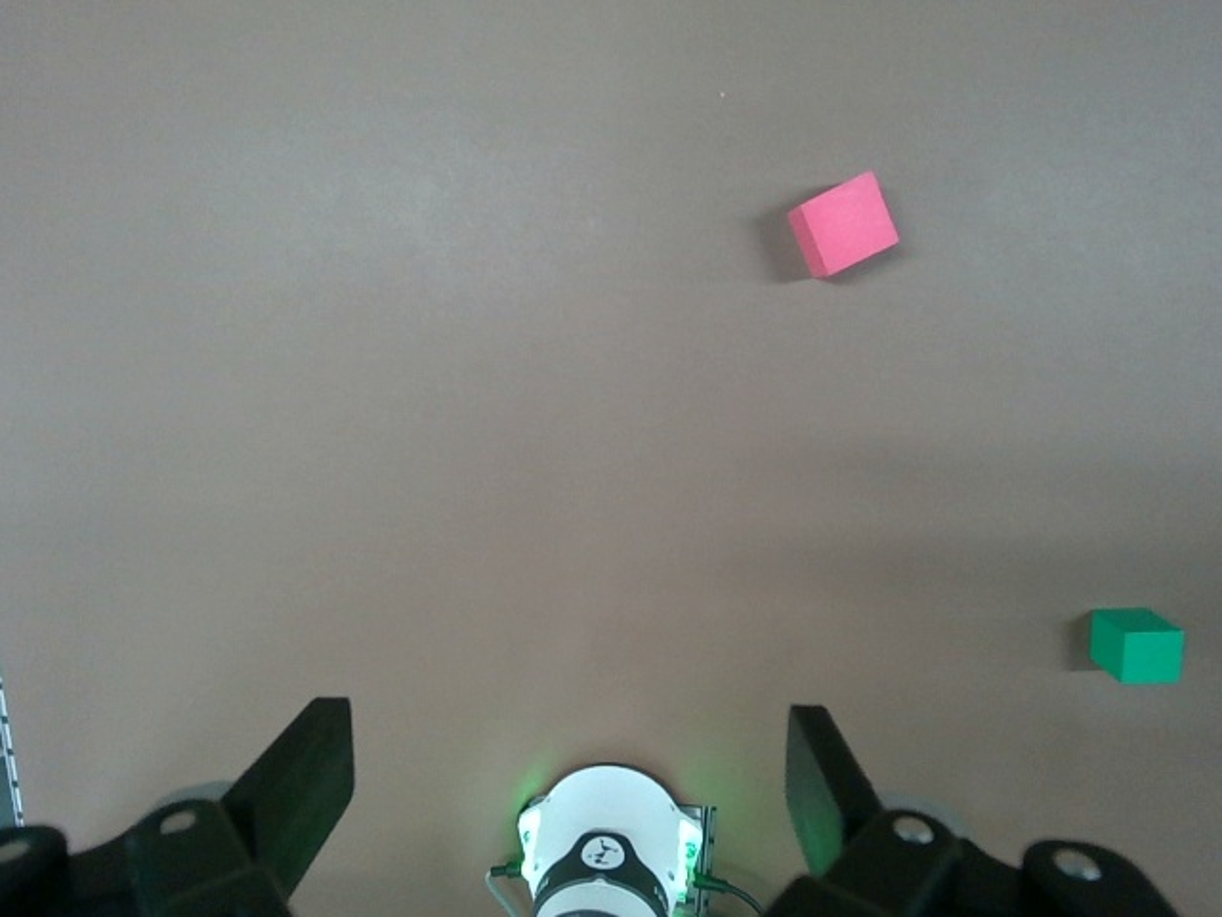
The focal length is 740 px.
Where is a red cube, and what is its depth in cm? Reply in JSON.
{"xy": [844, 224], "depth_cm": 57.9}
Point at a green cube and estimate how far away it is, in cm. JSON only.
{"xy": [1137, 644], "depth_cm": 64.3}
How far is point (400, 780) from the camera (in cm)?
77.3
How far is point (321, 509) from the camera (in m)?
0.713
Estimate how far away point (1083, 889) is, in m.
0.091
